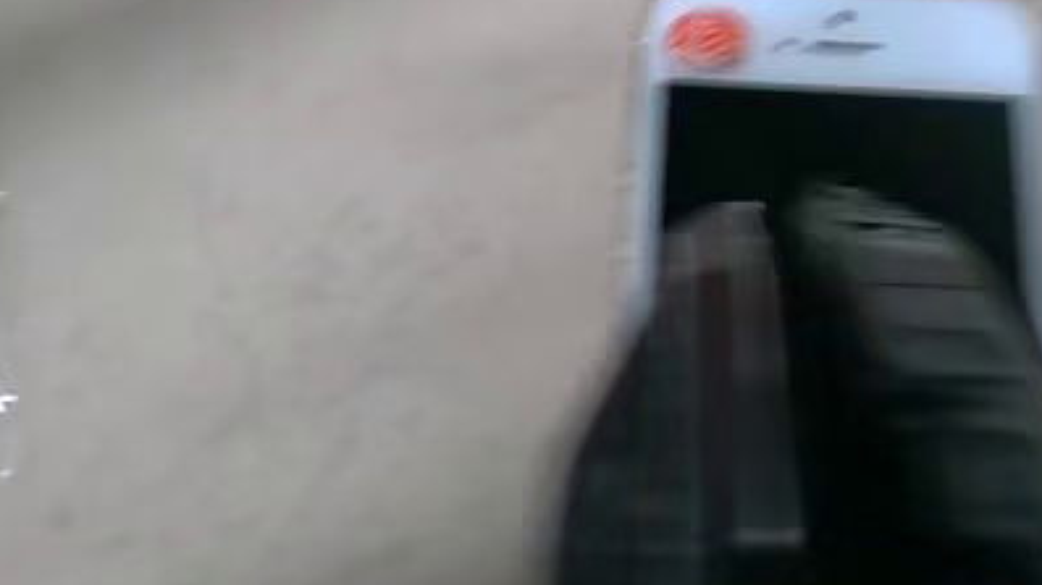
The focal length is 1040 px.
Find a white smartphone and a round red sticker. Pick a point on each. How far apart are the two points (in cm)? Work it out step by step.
White smartphone: at (904, 95), depth ~ 13.1 cm
Round red sticker: at (704, 38), depth ~ 13.6 cm
Gap in the image plane ~ 2.6 cm
Depth gap = 13.6 - 13.1 = 0.5 cm
Total distance = sqrt(gap in the image plane**2 + depth gap**2) = sqrt(2.6**2 + 0.5**2) = 2.6 cm
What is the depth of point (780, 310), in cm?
7.4
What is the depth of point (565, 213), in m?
0.146
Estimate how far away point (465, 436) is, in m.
0.136
